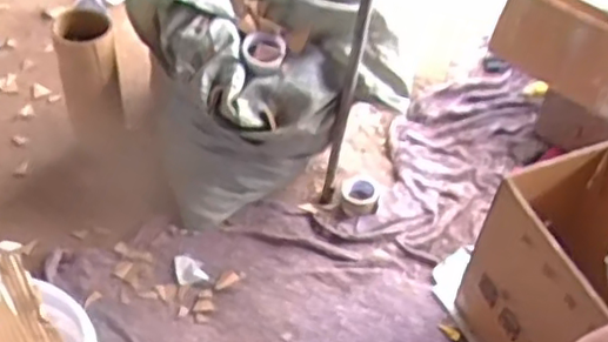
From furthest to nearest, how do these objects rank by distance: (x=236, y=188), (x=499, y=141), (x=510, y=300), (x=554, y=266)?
(x=499, y=141)
(x=236, y=188)
(x=510, y=300)
(x=554, y=266)

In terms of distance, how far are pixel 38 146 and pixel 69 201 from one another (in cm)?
23.3

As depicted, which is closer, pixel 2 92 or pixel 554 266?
pixel 554 266

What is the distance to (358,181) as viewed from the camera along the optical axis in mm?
1945

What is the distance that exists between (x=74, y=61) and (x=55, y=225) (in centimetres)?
41.8

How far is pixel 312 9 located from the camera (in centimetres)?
171.1

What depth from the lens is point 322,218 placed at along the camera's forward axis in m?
1.850

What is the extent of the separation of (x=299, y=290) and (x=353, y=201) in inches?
12.12

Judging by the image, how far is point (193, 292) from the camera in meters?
1.691

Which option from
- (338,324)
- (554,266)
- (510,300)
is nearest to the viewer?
(554,266)

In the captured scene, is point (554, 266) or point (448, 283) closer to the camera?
point (554, 266)

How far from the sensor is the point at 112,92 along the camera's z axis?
1798 mm

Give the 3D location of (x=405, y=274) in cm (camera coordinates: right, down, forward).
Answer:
(22.9, 23.6, 175.0)

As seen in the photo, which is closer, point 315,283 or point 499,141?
point 315,283

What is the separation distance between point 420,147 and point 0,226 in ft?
3.591

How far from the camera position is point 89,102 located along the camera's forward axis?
5.902 ft

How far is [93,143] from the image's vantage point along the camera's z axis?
1863 mm

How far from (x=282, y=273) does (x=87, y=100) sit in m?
0.623

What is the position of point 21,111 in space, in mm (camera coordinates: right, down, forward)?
(-786, -167, 2065)

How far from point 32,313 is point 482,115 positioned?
1.607 meters

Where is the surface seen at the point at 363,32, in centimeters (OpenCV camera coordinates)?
(13.1, -30.6, 168.1)

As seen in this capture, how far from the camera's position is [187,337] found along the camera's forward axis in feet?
5.273

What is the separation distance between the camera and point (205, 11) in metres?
1.769
